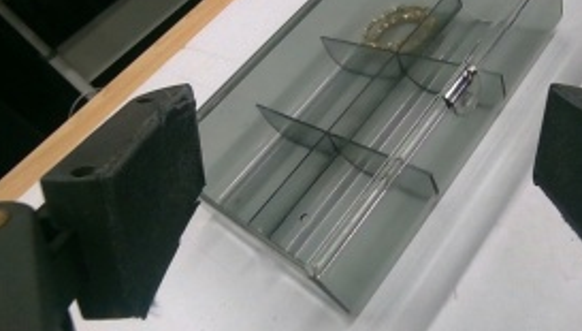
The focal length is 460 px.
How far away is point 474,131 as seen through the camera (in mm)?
199

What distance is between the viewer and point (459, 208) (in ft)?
0.640

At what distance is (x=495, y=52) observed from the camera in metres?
0.186

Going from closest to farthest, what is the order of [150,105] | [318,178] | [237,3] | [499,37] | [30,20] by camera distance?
1. [150,105]
2. [499,37]
3. [318,178]
4. [237,3]
5. [30,20]

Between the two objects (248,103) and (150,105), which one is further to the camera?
(248,103)

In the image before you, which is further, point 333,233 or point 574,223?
point 333,233

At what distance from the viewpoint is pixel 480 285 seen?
171mm

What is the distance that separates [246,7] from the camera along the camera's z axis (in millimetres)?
417

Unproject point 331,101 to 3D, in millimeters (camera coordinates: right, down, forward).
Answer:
(25, -39, 276)

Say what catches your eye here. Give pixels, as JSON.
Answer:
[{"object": "small gold beaded bracelet", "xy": [401, 26]}]

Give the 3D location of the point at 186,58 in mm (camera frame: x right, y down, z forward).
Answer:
(-88, -91, 404)

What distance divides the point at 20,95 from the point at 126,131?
5.340ft

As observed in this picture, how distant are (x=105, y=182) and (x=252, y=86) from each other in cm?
19.8

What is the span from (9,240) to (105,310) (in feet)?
0.064

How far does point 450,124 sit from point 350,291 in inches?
3.00

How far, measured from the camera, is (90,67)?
5.282 feet

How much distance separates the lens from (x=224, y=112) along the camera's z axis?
0.258 m

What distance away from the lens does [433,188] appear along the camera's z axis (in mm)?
192
